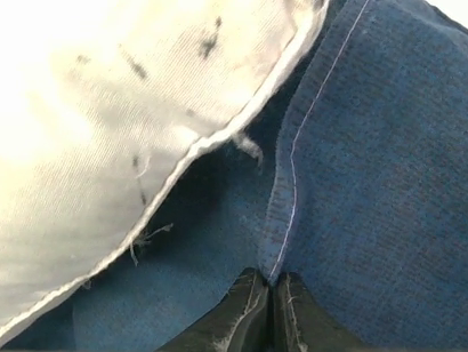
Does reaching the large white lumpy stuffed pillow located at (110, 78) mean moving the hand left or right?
left
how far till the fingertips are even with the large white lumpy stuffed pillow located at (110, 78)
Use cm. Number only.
2.3
